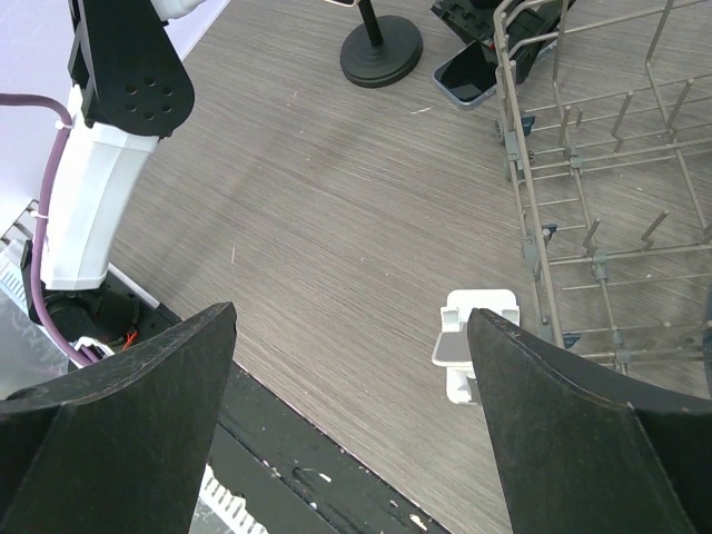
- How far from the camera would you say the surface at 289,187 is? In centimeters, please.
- 55.3 cm
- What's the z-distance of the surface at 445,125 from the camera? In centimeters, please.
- 51.8 cm
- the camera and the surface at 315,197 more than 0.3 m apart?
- yes
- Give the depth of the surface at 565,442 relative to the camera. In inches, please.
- 3.2 in
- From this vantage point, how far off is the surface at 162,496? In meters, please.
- 0.097 m
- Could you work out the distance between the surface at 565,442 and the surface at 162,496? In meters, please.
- 0.086 m
